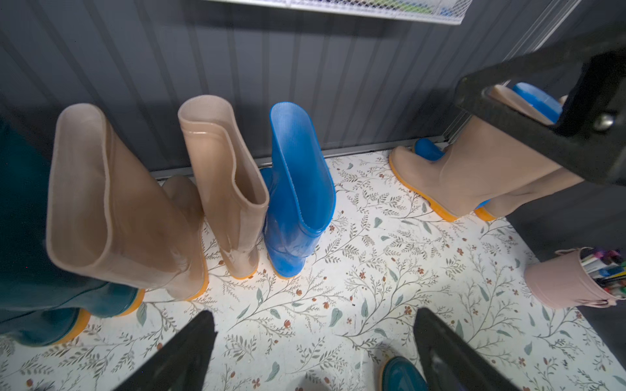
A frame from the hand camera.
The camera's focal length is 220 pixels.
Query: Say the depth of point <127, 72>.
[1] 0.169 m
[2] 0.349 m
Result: [2] 0.349 m
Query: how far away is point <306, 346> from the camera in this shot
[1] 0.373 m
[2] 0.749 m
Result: [1] 0.373 m
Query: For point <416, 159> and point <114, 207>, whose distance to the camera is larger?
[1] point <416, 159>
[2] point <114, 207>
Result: [1] point <416, 159>
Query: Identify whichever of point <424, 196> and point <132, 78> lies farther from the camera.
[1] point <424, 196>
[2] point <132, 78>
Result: [1] point <424, 196>
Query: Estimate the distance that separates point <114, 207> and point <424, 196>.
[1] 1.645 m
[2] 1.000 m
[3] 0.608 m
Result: [3] 0.608 m
